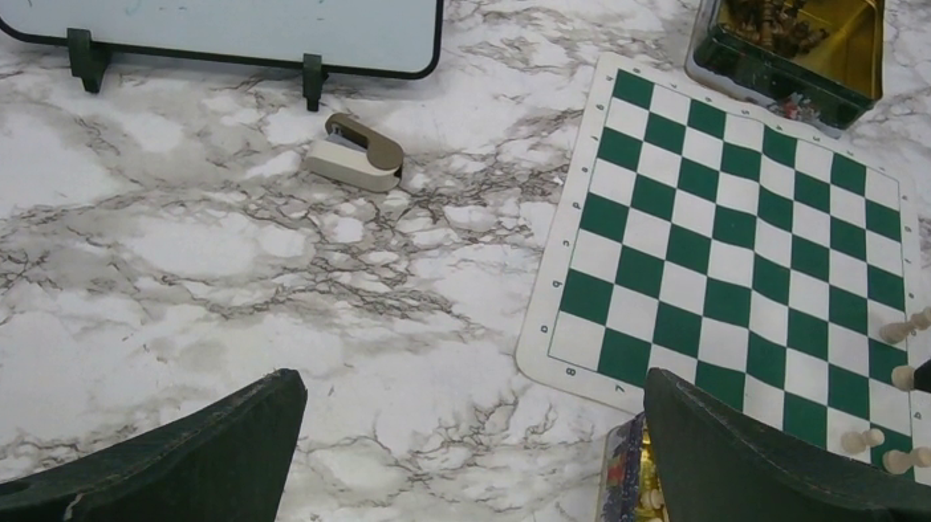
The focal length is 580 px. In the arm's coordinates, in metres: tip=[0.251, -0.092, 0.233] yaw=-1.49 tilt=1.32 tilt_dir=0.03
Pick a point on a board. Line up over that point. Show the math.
Board: at (364, 24)
Spot straight below the gripper: (408, 496)
Error right in the picture ≈ -0.058 m
Error up in the picture ≈ 0.321 m
Picture right, in the arm's axes = (cos(yaw), sin(yaw)) = (cos(-1.49), sin(-1.49)) = (0.081, -0.997)
Picture up, in the arm's axes = (-sin(yaw), cos(yaw)) = (0.997, 0.081)
Move = error right × picture right + error up × picture up = -0.058 × (0.081, -0.997) + 0.321 × (0.997, 0.081) = (0.315, 0.084) m
New position = tip + move = (0.251, -0.092) + (0.315, 0.084) = (0.566, -0.008) m
Distance to move = √(0.315² + 0.084²) = 0.326 m
Lined up already (within 0.02 m)? 0.326 ≥ 0.02, so no
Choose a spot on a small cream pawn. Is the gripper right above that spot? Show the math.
Small cream pawn: at (898, 460)
Spot straight below the gripper: (408, 496)
Error right in the picture ≈ 0.358 m
Error up in the picture ≈ 0.032 m
Picture right, in the arm's axes = (cos(yaw), sin(yaw)) = (cos(-1.49), sin(-1.49)) = (0.081, -0.997)
Picture up, in the arm's axes = (-sin(yaw), cos(yaw)) = (0.997, 0.081)
Move = error right × picture right + error up × picture up = 0.358 × (0.081, -0.997) + 0.032 × (0.997, 0.081) = (0.061, -0.354) m
New position = tip + move = (0.251, -0.092) + (0.061, -0.354) = (0.312, -0.446) m
Distance to move = √(0.061² + (-0.354)²) = 0.359 m
Lined up (within 0.02 m)? 0.359 ≥ 0.02, so no
